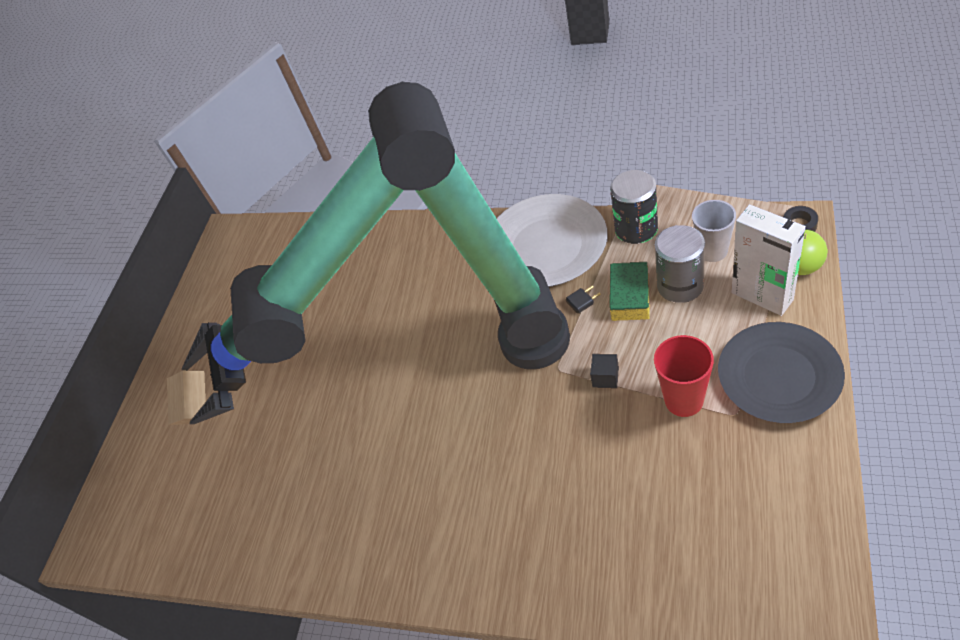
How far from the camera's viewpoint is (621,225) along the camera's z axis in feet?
4.49

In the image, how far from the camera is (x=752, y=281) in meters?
1.24

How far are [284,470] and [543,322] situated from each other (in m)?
0.47

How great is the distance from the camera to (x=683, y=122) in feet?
9.43

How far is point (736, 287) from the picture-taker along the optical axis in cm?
127.9

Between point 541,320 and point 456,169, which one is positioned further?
point 541,320

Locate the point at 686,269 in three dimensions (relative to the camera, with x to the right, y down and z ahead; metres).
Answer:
(0.312, -0.076, 1.236)

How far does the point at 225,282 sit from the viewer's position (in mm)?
1554

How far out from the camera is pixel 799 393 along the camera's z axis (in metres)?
1.17

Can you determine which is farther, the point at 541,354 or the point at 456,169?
the point at 541,354

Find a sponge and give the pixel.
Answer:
(629, 291)

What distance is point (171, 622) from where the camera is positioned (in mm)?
1572

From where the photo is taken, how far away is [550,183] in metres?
2.83

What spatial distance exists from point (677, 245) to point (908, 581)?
1149mm

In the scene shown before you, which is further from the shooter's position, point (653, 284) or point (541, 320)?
point (653, 284)

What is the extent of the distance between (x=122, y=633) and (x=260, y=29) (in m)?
3.08

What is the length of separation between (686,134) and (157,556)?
7.342 feet

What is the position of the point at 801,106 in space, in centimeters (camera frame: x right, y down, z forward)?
(110.1, -73.1, 280.0)
